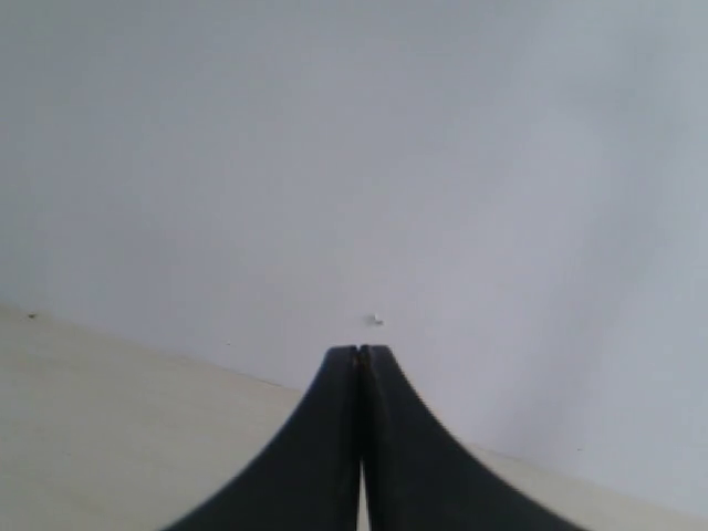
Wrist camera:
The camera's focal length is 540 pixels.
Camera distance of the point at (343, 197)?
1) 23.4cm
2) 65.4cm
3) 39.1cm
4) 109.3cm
2) 65.4cm
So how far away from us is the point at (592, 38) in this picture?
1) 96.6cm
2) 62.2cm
2) 62.2cm
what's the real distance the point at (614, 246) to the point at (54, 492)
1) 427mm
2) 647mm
2) 647mm
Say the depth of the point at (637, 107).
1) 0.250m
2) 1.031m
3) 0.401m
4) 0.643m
4) 0.643m
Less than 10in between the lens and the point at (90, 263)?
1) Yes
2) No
2) No
